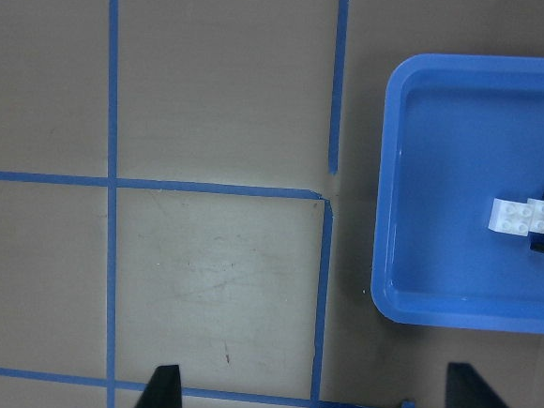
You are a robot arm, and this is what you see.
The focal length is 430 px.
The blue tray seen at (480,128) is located thirty-seven centimetres from the end effector's fingertips.
